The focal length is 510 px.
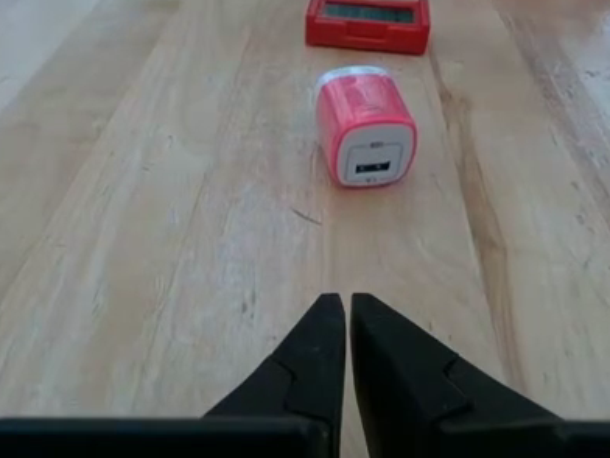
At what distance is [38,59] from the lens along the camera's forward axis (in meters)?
0.240

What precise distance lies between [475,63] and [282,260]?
0.161 metres

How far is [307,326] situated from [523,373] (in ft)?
0.251

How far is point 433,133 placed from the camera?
0.682 feet

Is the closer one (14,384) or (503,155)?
(14,384)

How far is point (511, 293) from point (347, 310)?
5.1 centimetres

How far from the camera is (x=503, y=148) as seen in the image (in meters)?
0.202

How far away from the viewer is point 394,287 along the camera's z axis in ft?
0.498

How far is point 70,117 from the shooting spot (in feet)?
0.681

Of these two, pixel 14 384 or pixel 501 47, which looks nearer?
pixel 14 384

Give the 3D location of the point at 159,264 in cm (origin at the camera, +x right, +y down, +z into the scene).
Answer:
(-4.5, 1.1, 15.4)

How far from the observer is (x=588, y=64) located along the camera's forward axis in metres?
0.254

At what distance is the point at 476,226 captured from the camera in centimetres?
17.1

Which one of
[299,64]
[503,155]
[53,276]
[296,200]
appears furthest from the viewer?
[299,64]

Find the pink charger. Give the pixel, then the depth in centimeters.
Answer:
[364, 126], 16.3 centimeters

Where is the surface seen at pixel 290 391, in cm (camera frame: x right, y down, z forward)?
(-0.2, 2.1, 6.4)

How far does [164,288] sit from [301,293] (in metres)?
0.040

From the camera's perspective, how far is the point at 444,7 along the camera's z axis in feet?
0.982
